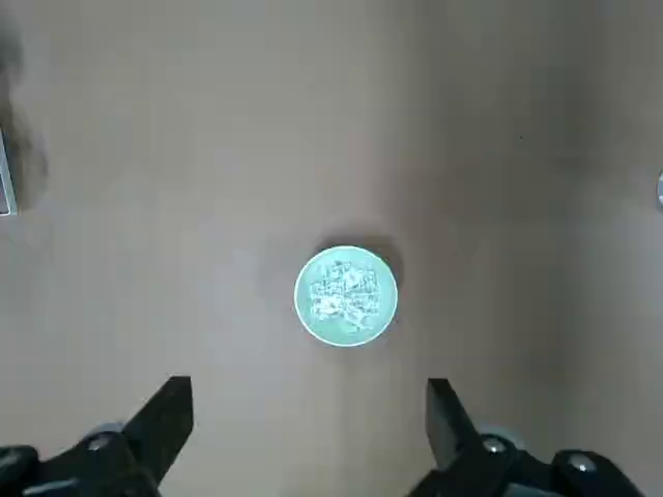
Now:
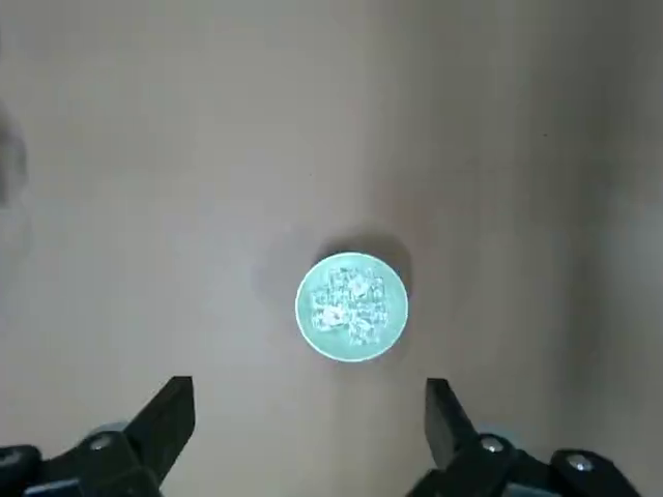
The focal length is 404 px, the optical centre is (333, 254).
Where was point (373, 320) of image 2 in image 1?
[366, 309]
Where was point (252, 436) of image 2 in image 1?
[256, 420]
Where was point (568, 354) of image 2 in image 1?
[546, 337]
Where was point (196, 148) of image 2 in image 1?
[202, 154]
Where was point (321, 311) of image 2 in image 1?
[318, 301]
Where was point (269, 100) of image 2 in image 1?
[268, 110]
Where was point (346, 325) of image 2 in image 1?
[341, 314]
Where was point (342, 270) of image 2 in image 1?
[337, 263]
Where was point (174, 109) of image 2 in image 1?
[182, 119]
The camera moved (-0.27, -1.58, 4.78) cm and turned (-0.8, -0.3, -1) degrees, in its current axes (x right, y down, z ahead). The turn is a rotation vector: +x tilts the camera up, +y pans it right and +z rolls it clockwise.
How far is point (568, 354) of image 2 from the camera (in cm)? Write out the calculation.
In image 1: (546, 337)
Lens distortion: small
With the camera's turn undone = (546, 337) rotated by (0.8, 0.3, 1) degrees = (547, 335)
Disparity in x = 547 − 568 = -21 px
Pixels from centre = 547 − 333 = 214 px
Depth = (focal length × move right − pixels from centre × move ahead) / disparity = (404 × (-0.27) − 214 × 4.78) / (-21) = (-109.08 − 1022.92) / (-21) = -1132 / (-21) = 53.9 cm
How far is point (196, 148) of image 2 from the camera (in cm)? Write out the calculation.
In image 1: (202, 154)
Lens distortion: small
With the camera's turn undone = (202, 154) rotated by (0.8, 0.3, 1) degrees = (206, 146)
Disparity in x = 206 − 196 = 10 px
Pixels from centre = 206 − 333 = -127 px
Depth = (focal length × move right − pixels from centre × move ahead) / disparity = (404 × (-0.27) − (-127) × 4.78) / 10 = (-109.08 − (-607.06)) / 10 = 497.98 / 10 = 49.8 cm
